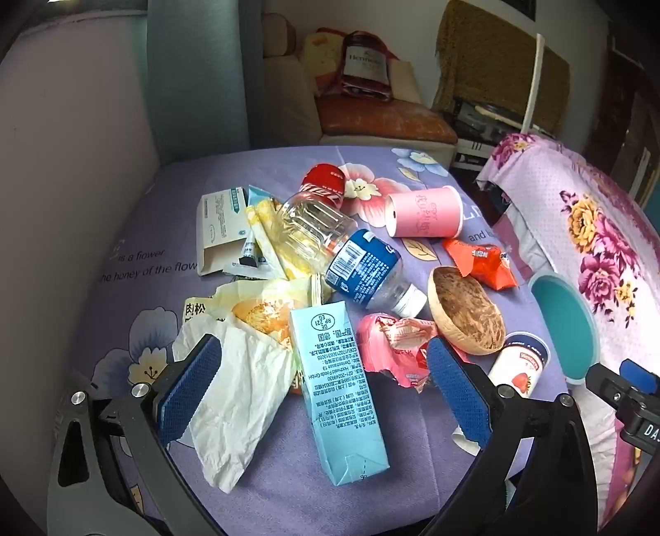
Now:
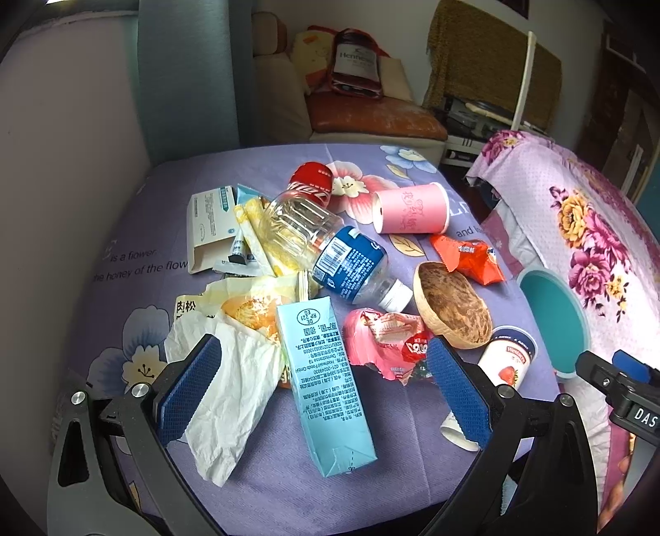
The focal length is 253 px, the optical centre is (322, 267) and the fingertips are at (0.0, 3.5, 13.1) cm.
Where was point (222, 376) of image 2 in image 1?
[231, 380]
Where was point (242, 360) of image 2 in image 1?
[253, 365]
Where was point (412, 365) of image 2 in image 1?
[427, 372]
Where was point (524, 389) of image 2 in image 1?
[533, 395]
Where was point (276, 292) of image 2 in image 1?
[289, 295]
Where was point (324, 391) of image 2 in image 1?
[337, 399]
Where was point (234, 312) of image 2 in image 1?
[244, 316]
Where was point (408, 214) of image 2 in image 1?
[422, 217]
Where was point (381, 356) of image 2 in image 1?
[396, 363]
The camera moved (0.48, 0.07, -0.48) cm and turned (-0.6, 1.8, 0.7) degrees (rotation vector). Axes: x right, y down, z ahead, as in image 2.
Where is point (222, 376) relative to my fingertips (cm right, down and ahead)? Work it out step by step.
In image 1: (231, 380)
Lens distortion: too large to triangulate
Depth by eye ≈ 16.8 cm
Right of the camera ≈ -7.6 cm
Down from the camera ≈ 8.2 cm
From the fingertips = (right, down, depth) - fingertips = (-7.6, 8.2, 16.8) - (0.0, 3.5, 13.1) = (-7.6, 4.7, 3.7) cm
Between the fingers? no
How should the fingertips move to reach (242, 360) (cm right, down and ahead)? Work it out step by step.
In image 1: (253, 365)
Lens distortion: small
With the camera's turn undone = (253, 365) rotated by (0.6, -1.8, -0.7) degrees = (246, 364)
Parallax in x = 246 - 242 = 4 px, too small to triangulate
Depth by eye ≈ 18.0 cm
Right of the camera ≈ -6.2 cm
Down from the camera ≈ 7.2 cm
From the fingertips = (right, down, depth) - fingertips = (-6.2, 7.2, 18.0) - (0.0, 3.5, 13.1) = (-6.2, 3.7, 4.9) cm
Between the fingers? no
